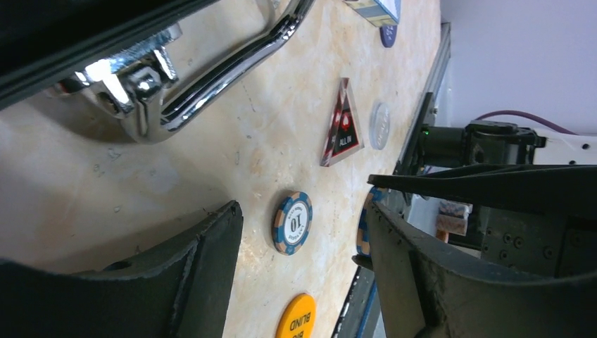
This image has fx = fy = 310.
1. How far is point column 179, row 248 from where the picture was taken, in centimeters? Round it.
about 9 centimeters
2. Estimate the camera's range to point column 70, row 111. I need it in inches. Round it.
about 4 inches
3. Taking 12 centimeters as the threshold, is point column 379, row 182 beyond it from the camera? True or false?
true
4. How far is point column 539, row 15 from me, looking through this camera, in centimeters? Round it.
about 53 centimeters
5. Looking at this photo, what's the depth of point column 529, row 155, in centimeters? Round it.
about 37 centimeters
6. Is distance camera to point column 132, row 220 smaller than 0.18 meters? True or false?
true
